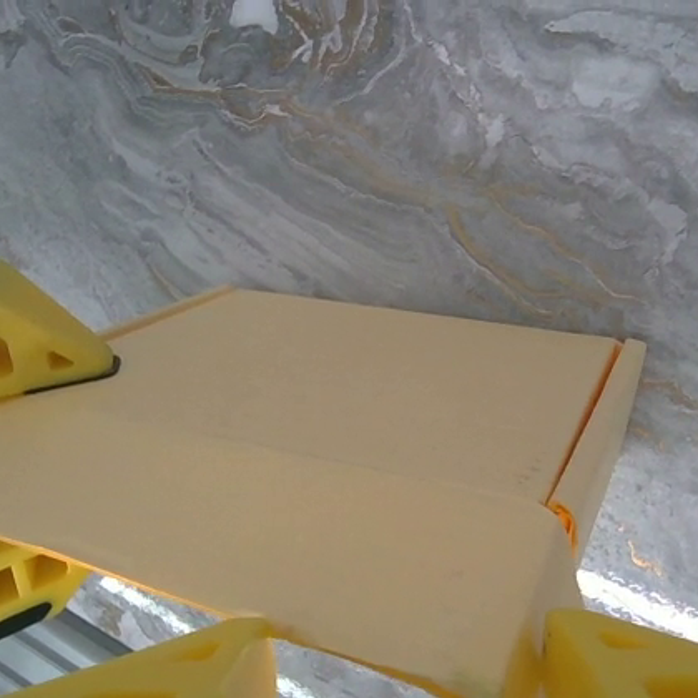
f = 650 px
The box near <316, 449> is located 50mm from the end effector's fingertips.
